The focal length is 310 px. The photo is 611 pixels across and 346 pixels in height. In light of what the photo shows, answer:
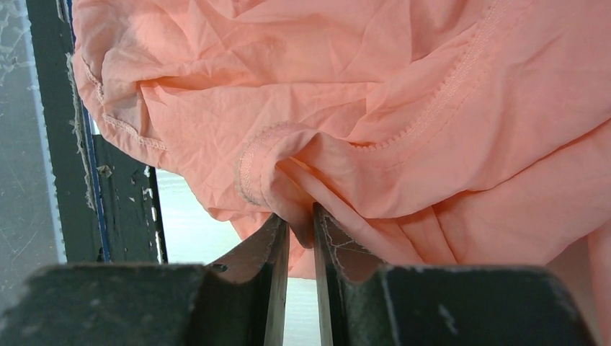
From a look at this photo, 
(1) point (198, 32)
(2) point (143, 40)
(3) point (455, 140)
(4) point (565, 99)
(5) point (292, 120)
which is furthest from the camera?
(2) point (143, 40)

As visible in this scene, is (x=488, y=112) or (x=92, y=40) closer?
(x=488, y=112)

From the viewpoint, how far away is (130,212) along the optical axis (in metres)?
0.254

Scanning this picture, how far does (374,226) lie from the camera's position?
0.139 metres

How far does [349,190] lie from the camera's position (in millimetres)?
131

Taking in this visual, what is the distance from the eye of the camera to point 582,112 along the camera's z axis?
0.330ft

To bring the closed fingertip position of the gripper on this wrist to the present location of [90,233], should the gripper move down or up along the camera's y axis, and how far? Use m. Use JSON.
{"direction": "down", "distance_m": 0.035}

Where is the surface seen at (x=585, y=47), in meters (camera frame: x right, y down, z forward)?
(0.092, -0.041, 0.101)

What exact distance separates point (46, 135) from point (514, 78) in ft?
1.163

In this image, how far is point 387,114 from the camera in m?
0.150

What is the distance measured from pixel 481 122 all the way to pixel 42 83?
346 millimetres

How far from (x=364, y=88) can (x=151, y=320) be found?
15.0 cm

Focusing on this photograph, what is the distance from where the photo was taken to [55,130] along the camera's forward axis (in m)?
0.276

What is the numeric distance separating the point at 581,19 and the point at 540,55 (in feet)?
0.045

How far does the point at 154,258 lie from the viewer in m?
0.249

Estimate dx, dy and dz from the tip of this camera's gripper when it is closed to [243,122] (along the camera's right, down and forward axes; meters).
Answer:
(-0.034, -0.047, 0.033)

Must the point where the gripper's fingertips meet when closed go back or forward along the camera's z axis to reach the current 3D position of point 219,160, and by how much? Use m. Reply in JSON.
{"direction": "forward", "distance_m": 0.040}

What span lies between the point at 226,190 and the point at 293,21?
102 millimetres

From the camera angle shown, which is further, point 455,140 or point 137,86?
point 137,86

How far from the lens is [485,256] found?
0.122m

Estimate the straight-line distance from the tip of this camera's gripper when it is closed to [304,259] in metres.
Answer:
0.043

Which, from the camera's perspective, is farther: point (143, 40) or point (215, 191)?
point (143, 40)

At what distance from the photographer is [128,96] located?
22.8 centimetres

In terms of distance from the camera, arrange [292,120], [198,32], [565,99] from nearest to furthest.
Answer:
[565,99], [292,120], [198,32]

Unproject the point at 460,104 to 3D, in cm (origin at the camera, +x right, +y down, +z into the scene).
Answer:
(6.4, -2.9, 12.7)

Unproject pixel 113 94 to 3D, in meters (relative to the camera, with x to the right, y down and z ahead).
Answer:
(-0.137, -0.058, 0.223)

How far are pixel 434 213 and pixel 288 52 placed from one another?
0.416 ft
